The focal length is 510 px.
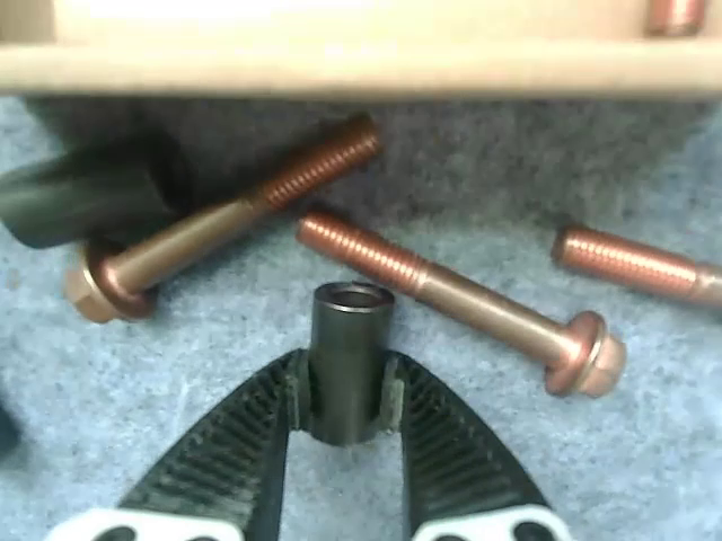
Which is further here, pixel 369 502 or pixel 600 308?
pixel 369 502

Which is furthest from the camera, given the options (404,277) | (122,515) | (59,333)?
(59,333)

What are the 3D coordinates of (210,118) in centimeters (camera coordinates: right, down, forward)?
(-3.6, -3.3, 11.1)

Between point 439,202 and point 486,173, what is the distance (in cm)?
1.2

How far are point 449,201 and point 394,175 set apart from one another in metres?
0.014

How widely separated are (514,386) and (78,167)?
10.9 centimetres

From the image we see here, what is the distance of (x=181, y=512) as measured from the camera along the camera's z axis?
77mm

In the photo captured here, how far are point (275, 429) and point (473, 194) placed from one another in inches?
2.52

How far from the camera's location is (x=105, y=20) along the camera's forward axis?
104 millimetres

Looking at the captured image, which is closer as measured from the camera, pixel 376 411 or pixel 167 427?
pixel 376 411

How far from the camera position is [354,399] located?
110mm

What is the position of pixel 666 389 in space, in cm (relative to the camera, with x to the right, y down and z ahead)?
(7.0, 2.8, 12.2)

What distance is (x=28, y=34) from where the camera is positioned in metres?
0.105

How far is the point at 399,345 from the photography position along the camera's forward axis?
0.408 feet

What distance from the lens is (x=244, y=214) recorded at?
0.109 m

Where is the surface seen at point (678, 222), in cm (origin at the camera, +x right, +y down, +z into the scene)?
(6.6, -1.1, 11.1)

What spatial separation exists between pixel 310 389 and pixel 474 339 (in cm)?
4.1

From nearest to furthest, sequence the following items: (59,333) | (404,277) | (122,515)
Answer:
(122,515) → (404,277) → (59,333)

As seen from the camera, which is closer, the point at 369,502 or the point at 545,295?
the point at 545,295

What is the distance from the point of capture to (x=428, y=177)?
0.112m

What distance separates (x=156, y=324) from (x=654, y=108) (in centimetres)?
12.3

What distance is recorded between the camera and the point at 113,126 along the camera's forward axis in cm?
11.3

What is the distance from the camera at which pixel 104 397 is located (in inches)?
5.32
